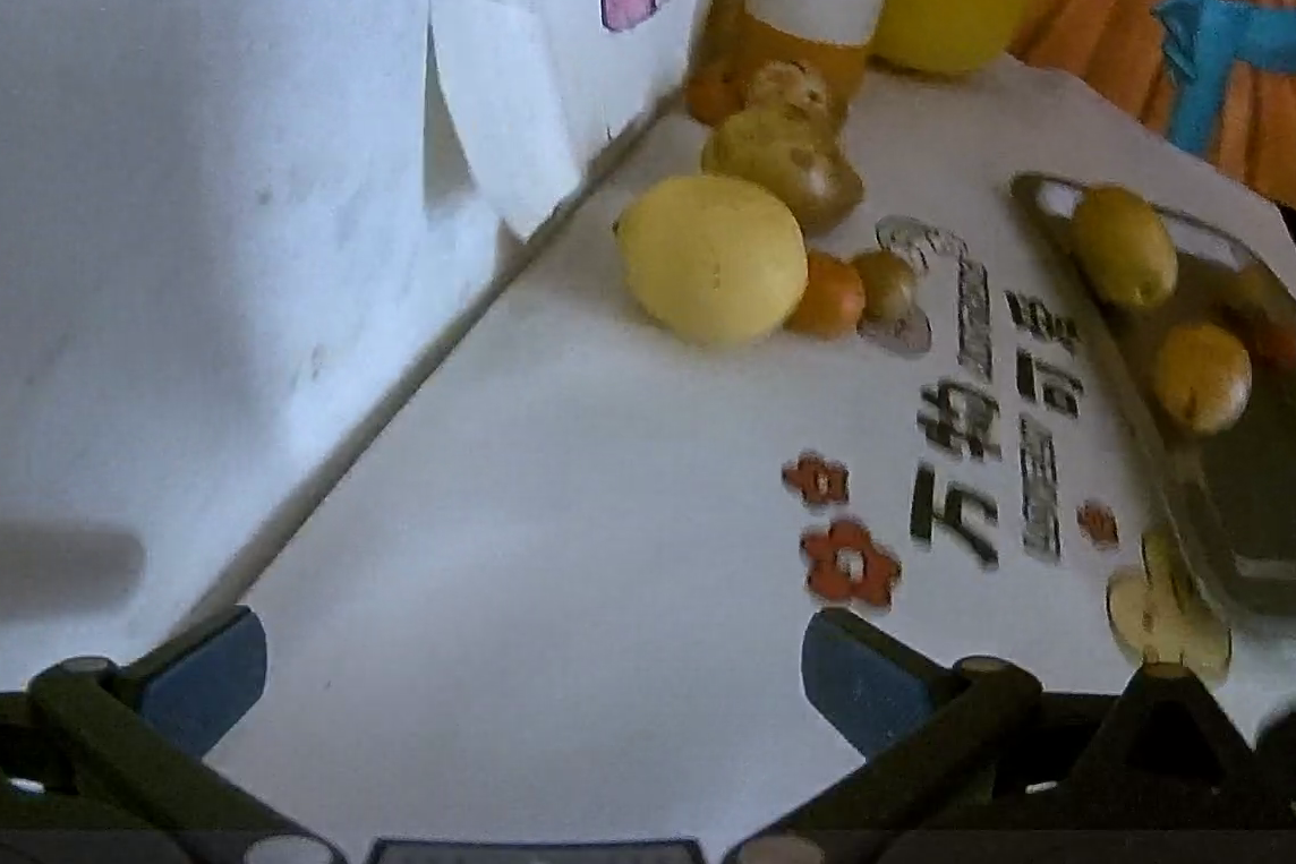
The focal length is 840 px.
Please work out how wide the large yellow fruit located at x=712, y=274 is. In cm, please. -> 6.0 cm
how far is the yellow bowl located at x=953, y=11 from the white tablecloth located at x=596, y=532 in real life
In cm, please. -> 43.8 cm
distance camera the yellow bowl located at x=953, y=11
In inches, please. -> 17.4 in
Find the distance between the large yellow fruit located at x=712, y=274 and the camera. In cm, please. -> 24.8 cm
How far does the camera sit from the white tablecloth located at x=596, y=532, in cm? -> 21.9 cm
